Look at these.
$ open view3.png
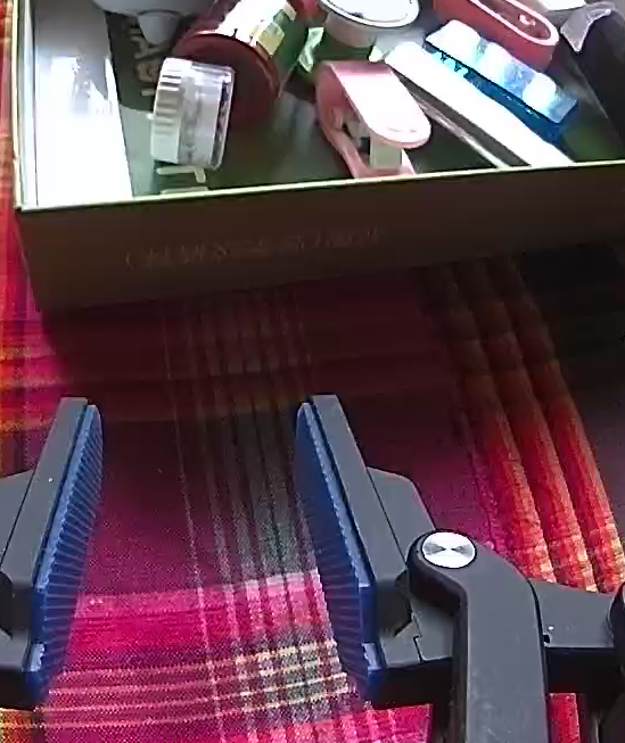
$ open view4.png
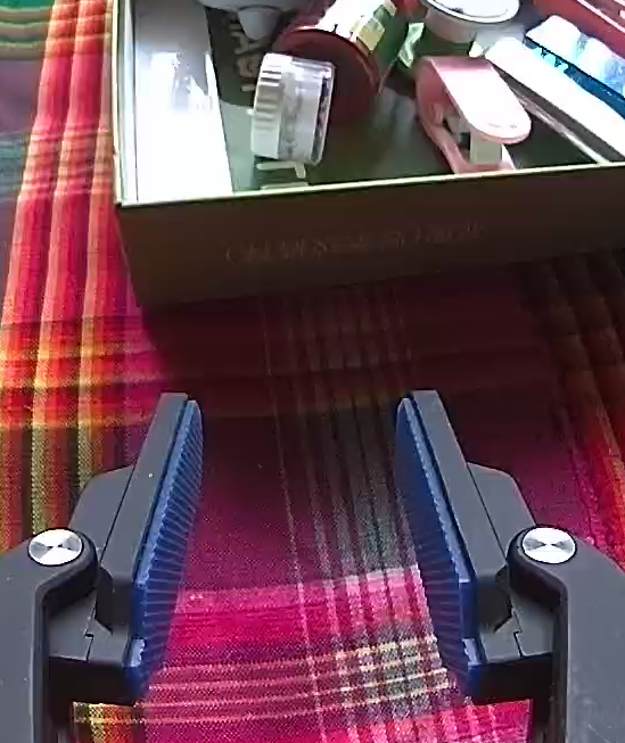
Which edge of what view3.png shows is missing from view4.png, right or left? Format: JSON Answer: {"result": "right"}
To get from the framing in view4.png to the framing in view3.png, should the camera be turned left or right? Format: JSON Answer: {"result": "right"}
